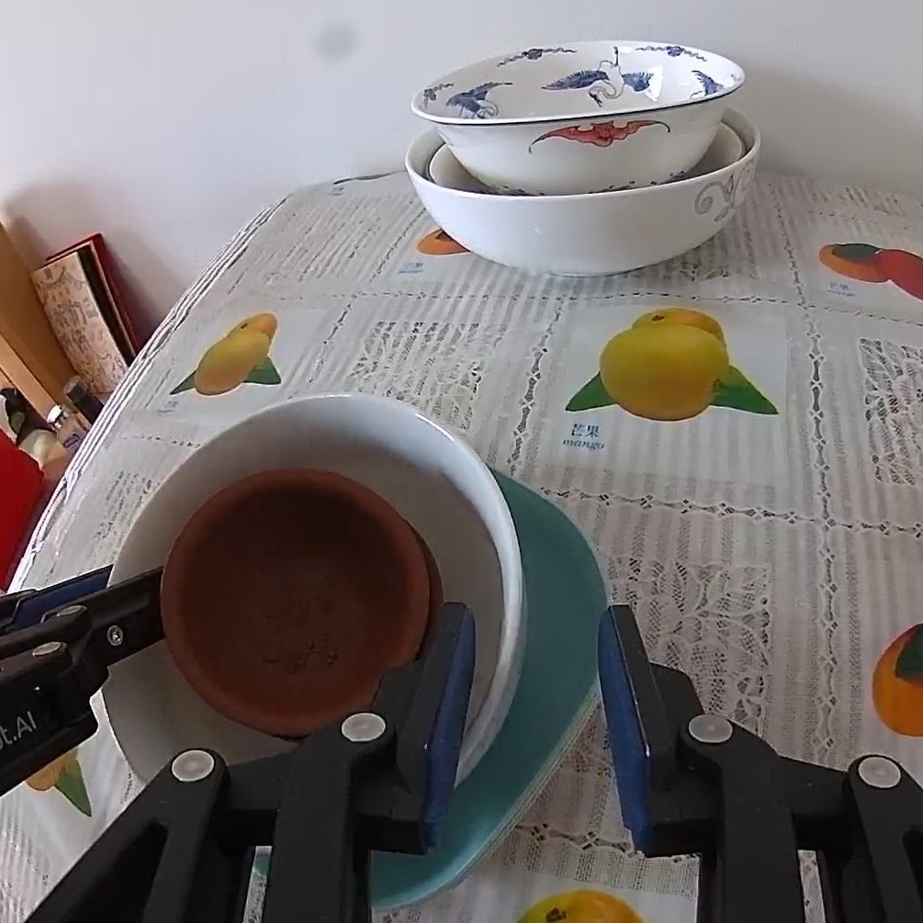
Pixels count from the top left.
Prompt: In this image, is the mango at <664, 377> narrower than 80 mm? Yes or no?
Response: yes

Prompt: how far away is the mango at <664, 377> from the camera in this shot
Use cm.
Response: 23.7 cm

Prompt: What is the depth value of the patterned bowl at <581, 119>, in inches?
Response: 7.9 in

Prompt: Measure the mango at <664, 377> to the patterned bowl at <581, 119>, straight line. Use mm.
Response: 117 mm

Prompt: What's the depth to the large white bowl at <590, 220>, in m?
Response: 0.229 m

